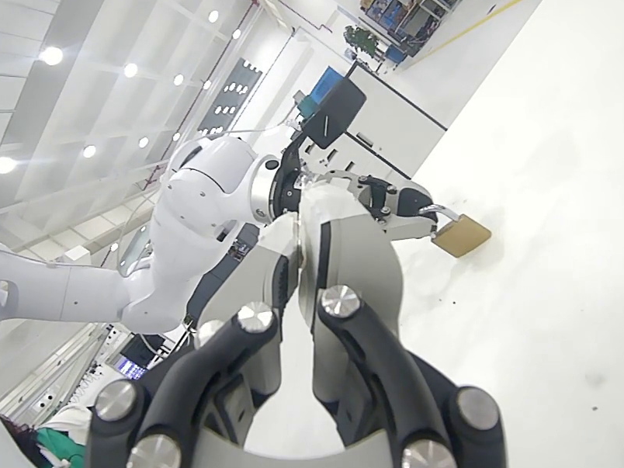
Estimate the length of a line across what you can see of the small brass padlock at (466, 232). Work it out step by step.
Real span ≈ 4.0 cm
Endpoints: (447, 251), (477, 222)
Apparent span = sqrt((477 - 447)^2 + (251 - 222)^2) = 42 px
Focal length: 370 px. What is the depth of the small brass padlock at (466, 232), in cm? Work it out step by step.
Distance = focal length * real span / apparent span = 370 * 4.0 / 42 = 35.2 cm
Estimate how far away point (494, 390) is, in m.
0.236
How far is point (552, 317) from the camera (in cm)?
22.8
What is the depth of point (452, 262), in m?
0.377
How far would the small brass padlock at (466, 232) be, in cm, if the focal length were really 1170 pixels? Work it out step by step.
Distance = focal length * real span / apparent span = 1170 * 4.0 / 42 = 111.4 cm
